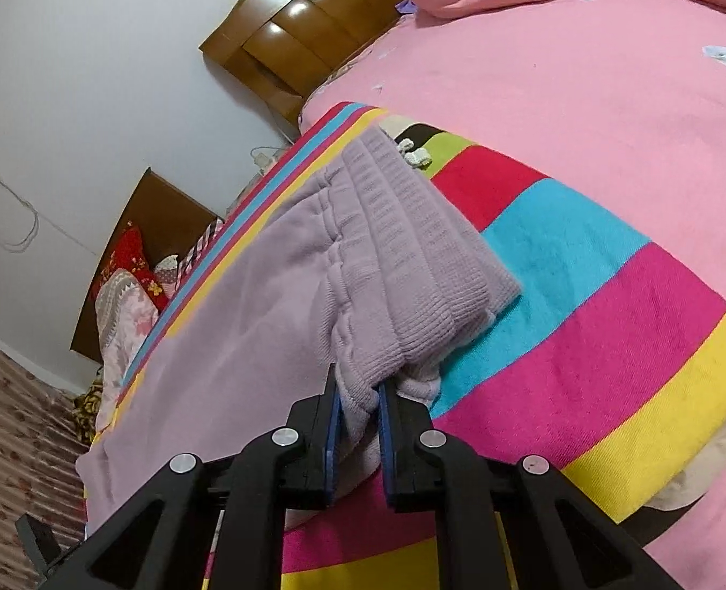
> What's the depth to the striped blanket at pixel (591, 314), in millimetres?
Maybe 99 millimetres.
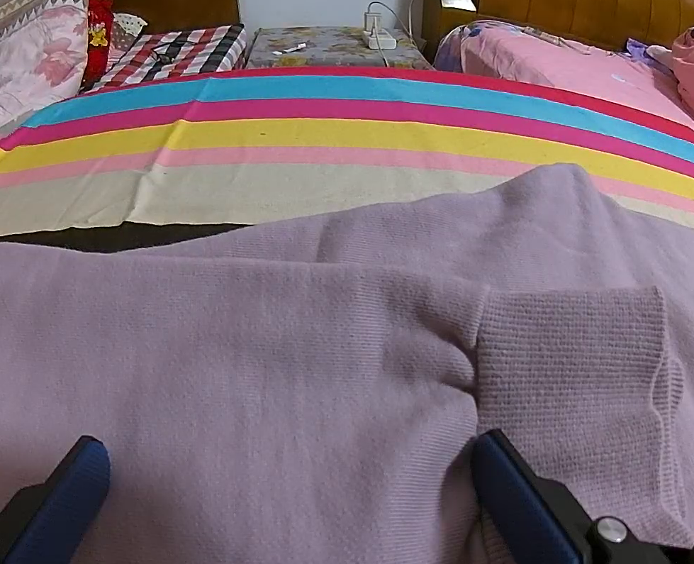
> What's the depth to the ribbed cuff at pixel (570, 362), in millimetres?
Maybe 126 millimetres.
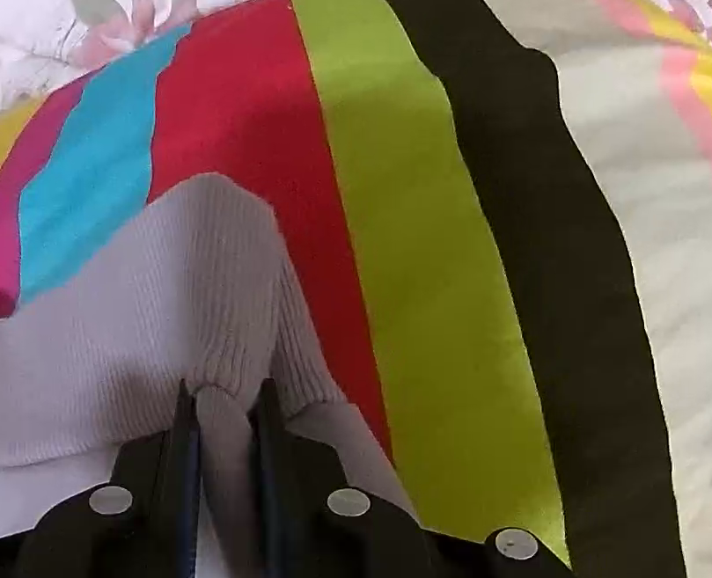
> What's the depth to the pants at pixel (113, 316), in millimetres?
Maybe 139 millimetres.
